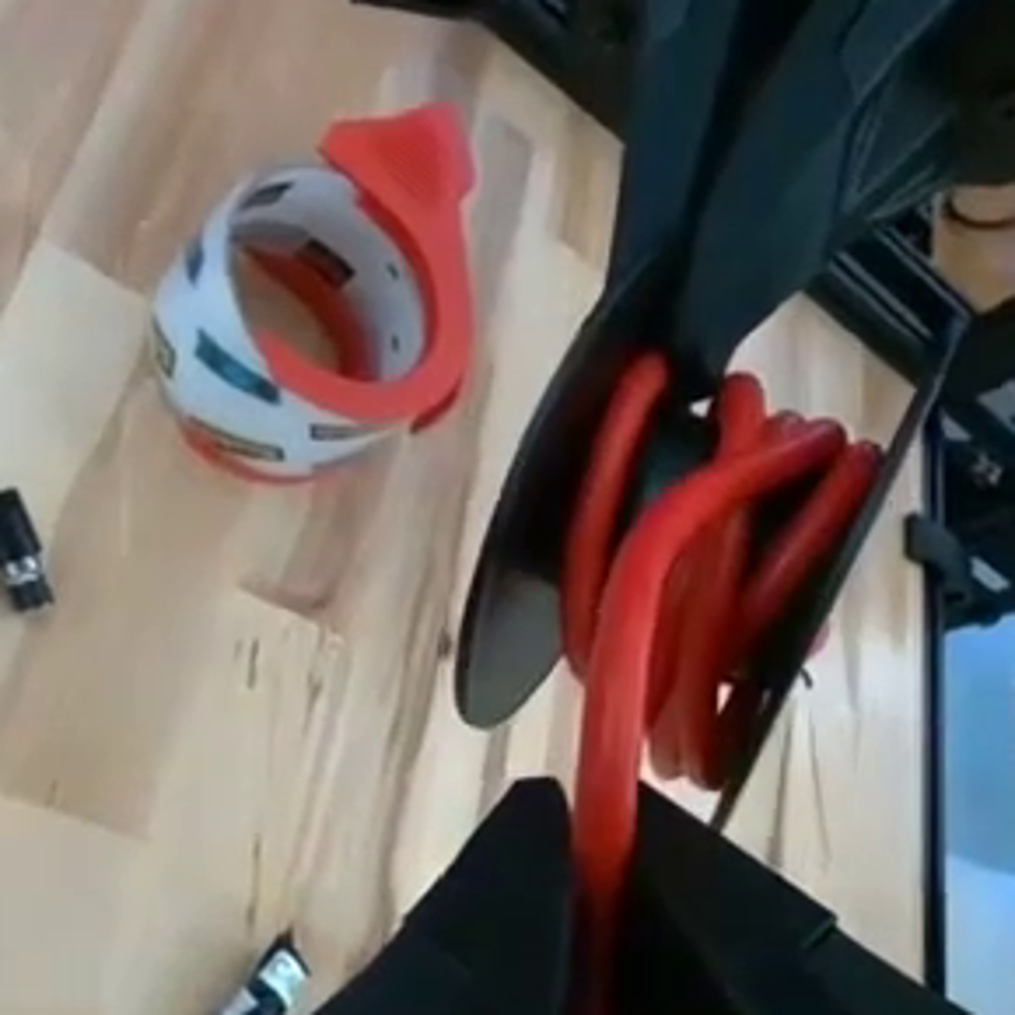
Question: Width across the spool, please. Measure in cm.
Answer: Roughly 10 cm

